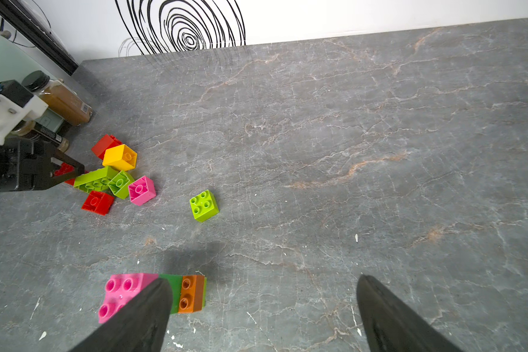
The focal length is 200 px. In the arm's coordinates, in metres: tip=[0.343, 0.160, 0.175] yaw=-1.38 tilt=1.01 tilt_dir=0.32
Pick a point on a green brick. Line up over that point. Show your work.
Green brick: at (119, 184)
Going straight down, the gripper lands at: (293, 293)
Offset right in the image ≈ -0.285 m
Offset up in the image ≈ 0.152 m
Image right, in the arm's axes = (cos(yaw), sin(yaw)) = (cos(-1.38), sin(-1.38)) = (0.190, -0.982)
Image up, in the arm's axes = (-sin(yaw), cos(yaw)) = (0.982, 0.190)
Move = offset right * image right + offset up * image up = -0.285 * (0.190, -0.982) + 0.152 * (0.982, 0.190) = (0.095, 0.309) m
Goal = tip + move = (0.343, 0.160) + (0.095, 0.309) = (0.438, 0.469) m
Length of the move = sqrt(0.095^2 + 0.309^2) = 0.323 m
Lined up already (within 0.02 m)? 0.323 >= 0.02, so no
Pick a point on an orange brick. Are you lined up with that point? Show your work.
Orange brick: at (193, 281)
Going straight down, the gripper lands at: (293, 293)
Offset right in the image ≈ -0.099 m
Offset up in the image ≈ 0.009 m
Image right, in the arm's axes = (cos(yaw), sin(yaw)) = (cos(-1.38), sin(-1.38)) = (0.190, -0.982)
Image up, in the arm's axes = (-sin(yaw), cos(yaw)) = (0.982, 0.190)
Move = offset right * image right + offset up * image up = -0.099 * (0.190, -0.982) + 0.009 * (0.982, 0.190) = (-0.010, 0.099) m
Goal = tip + move = (0.343, 0.160) + (-0.010, 0.099) = (0.333, 0.259) m
Length of the move = sqrt((-0.010)^2 + 0.099^2) = 0.100 m
Lined up (within 0.02 m)? 0.100 >= 0.02, so no
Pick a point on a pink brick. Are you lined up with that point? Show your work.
Pink brick: at (141, 189)
Going straight down, the gripper lands at: (293, 293)
Offset right in the image ≈ -0.232 m
Offset up in the image ≈ 0.135 m
Image right, in the arm's axes = (cos(yaw), sin(yaw)) = (cos(-1.38), sin(-1.38)) = (0.190, -0.982)
Image up, in the arm's axes = (-sin(yaw), cos(yaw)) = (0.982, 0.190)
Move = offset right * image right + offset up * image up = -0.232 * (0.190, -0.982) + 0.135 * (0.982, 0.190) = (0.088, 0.253) m
Goal = tip + move = (0.343, 0.160) + (0.088, 0.253) = (0.431, 0.413) m
Length of the move = sqrt(0.088^2 + 0.253^2) = 0.268 m
Lined up (within 0.02 m)? 0.268 >= 0.02, so no
